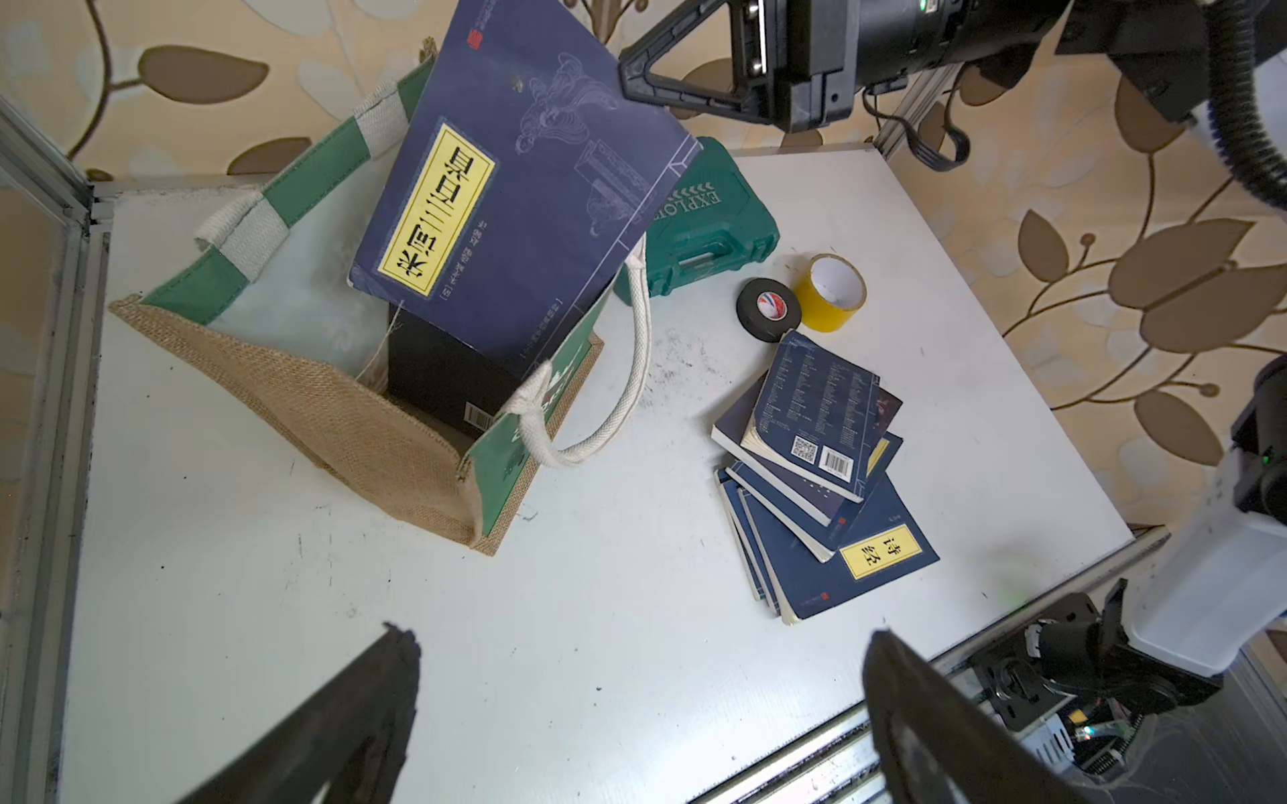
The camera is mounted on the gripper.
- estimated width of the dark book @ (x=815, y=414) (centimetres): 13.6
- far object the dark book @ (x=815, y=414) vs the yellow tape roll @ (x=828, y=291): yellow tape roll
